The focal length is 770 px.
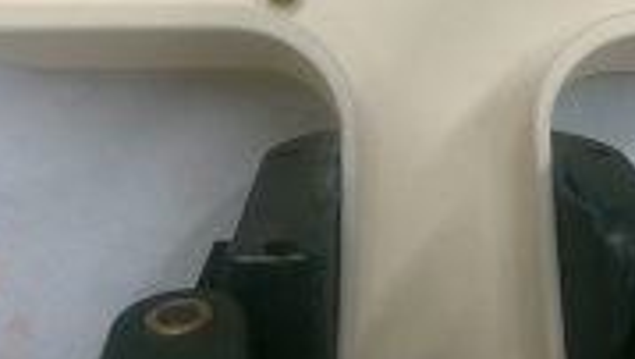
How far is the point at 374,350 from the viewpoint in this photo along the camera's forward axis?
0.095 m

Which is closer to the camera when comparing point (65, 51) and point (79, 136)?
point (65, 51)

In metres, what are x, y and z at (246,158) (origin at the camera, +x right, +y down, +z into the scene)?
(-0.010, -0.003, 0.116)

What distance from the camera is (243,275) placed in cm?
6.3

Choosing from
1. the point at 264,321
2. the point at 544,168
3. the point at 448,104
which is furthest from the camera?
the point at 448,104

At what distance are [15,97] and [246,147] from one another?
0.036 metres

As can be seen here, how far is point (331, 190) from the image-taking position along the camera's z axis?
76mm

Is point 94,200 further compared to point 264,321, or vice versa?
point 94,200

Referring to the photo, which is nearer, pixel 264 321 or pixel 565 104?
pixel 264 321

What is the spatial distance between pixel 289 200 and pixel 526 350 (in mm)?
39

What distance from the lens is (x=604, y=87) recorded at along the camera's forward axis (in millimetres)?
106

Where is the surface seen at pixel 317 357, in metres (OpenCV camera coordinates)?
(0.000, 0.015, 0.065)

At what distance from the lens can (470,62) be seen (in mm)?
106

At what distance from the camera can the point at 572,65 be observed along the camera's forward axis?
0.293 feet

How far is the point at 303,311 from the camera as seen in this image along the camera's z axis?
6.3 centimetres

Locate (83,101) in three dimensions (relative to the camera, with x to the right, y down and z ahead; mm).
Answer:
(-35, -11, 121)

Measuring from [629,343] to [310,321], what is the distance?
27mm

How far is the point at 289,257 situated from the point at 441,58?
53mm

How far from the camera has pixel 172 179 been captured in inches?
4.60

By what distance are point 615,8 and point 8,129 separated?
9.0 centimetres

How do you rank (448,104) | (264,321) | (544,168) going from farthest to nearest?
(448,104) > (544,168) > (264,321)

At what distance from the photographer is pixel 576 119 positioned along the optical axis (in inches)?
4.12
